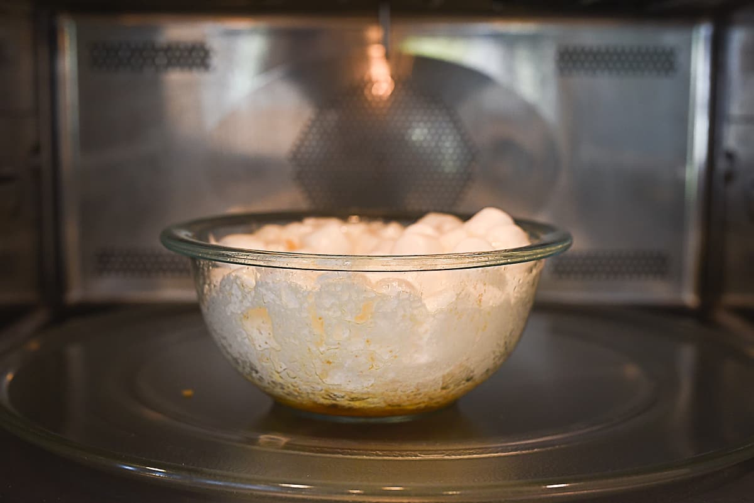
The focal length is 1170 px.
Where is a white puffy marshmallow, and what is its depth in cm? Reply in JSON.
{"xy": [487, 221], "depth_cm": 64.0}
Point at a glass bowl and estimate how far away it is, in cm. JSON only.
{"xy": [362, 316], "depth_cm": 57.8}
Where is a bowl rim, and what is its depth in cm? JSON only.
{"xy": [335, 262], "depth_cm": 56.8}
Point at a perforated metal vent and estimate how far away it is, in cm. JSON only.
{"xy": [384, 151], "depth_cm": 88.4}
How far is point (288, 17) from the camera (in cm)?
86.4
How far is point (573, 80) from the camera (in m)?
0.88
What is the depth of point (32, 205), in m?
0.85
